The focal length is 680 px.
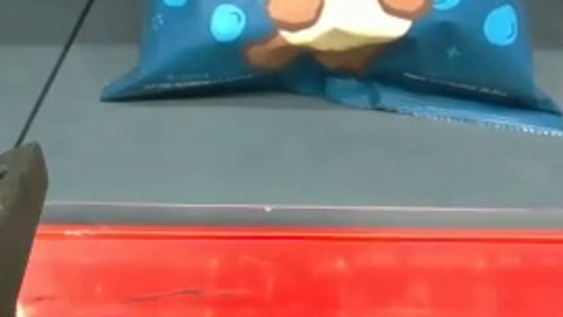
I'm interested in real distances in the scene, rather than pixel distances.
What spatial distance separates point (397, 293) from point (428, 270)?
15 millimetres

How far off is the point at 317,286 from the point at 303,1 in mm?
114

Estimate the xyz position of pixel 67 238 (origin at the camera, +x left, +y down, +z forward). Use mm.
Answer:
(81, 31, 253)

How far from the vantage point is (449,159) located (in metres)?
0.292

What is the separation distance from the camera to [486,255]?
0.843ft

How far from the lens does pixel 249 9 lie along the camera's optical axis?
0.281 metres

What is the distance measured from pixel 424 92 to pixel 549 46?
0.106 meters

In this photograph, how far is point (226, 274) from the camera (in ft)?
0.841

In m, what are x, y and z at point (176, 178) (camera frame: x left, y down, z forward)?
(0.043, 0.008, 0.275)

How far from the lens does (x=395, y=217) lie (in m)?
0.265

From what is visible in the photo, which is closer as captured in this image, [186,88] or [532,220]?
[532,220]

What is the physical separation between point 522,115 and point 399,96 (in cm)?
5.7

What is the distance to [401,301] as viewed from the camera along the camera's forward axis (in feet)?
0.853

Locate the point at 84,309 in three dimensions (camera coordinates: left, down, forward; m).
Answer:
(0.076, 0.058, 0.256)

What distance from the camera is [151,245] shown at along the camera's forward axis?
0.835 feet

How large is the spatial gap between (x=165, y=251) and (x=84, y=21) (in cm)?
19.0

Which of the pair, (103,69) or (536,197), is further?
(103,69)

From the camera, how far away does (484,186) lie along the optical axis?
0.278m

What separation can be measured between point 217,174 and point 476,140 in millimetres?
116

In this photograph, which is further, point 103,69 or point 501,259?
point 103,69

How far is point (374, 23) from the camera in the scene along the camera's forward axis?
27.6cm
